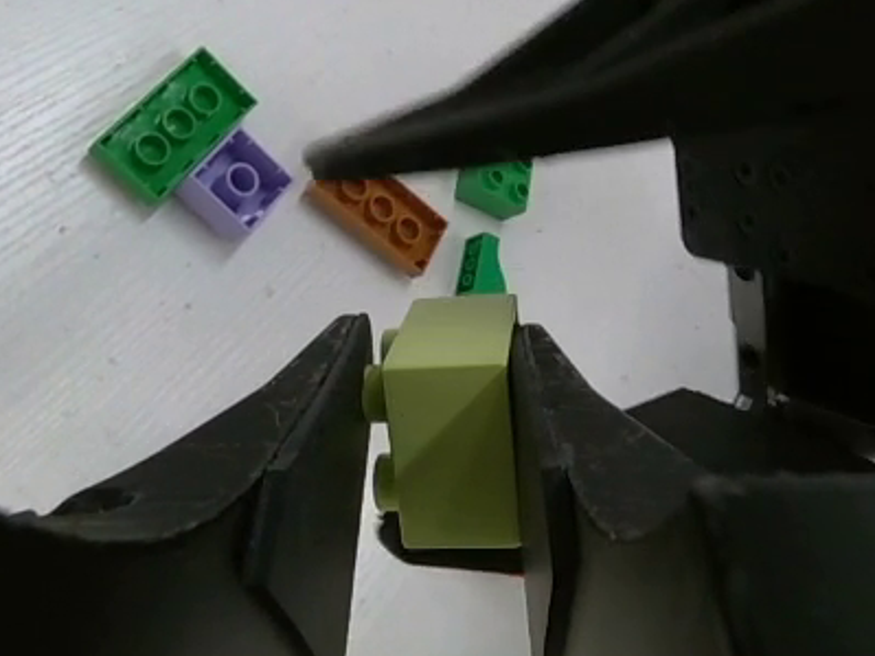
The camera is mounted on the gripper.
In a 1x2 grid whose cells are indexed by increasing x, which cell contains the green brick at pixel <169, 132>, column 1 or column 0?
Answer:
column 0
To get the purple brick at pixel <237, 183> out of the picture by the shortest sideways route, do I slide it right or left?
Answer:
left
If someone looked at this image through the back of the sheet, on which side of the yellow-green brick at pixel <437, 387> would they see the purple brick at pixel <237, 183>, left or right?
Answer:
right
Tapping the green brick at pixel <169, 132> on its right edge sends it which way, away from the centre or toward the centre of the image?
Answer:
away from the centre
If the orange brick at pixel <373, 209> were moved to exactly where the yellow-green brick at pixel <437, 387> is, would it look bigger in the photo?
Answer:
yes
